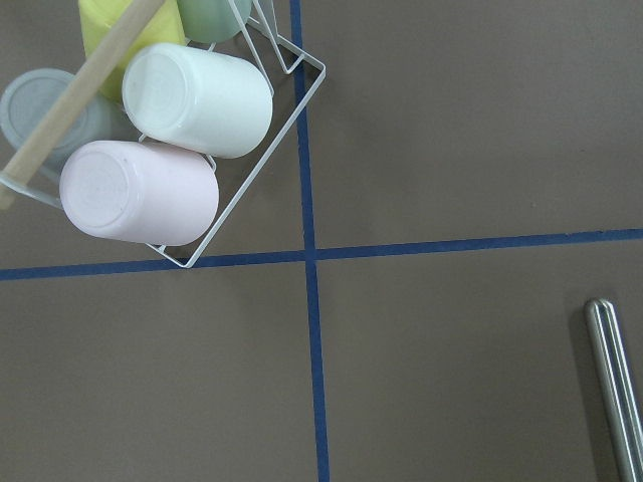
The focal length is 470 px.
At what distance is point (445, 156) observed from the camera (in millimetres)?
435

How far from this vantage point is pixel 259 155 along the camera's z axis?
17.26 inches

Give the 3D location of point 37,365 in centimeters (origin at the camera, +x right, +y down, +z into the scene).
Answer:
(-25.7, 11.0, 42.0)

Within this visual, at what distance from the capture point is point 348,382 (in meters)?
0.41

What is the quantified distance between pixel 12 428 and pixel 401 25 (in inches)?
20.34

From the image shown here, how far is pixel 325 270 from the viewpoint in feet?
1.40

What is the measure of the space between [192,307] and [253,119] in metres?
0.19

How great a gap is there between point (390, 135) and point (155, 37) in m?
0.22

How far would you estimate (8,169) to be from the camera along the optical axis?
0.858ft

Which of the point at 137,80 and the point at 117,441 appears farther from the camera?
the point at 117,441

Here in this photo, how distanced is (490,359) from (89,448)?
1.189 feet

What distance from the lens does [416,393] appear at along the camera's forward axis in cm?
41.1

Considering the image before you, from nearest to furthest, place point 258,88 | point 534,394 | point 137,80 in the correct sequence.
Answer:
point 137,80
point 258,88
point 534,394

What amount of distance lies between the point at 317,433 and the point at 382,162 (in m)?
0.25

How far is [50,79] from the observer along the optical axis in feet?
0.92

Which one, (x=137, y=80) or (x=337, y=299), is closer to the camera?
(x=137, y=80)

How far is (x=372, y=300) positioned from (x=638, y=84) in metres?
0.33

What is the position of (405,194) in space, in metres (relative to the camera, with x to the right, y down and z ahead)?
(0.077, -0.046, 0.432)

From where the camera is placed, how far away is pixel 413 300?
421 millimetres

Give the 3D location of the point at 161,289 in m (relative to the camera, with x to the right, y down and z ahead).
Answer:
(-0.146, 0.042, 0.426)

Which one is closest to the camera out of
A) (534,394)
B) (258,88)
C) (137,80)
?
(137,80)

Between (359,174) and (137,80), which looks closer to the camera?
(137,80)

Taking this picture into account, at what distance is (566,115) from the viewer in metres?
0.44
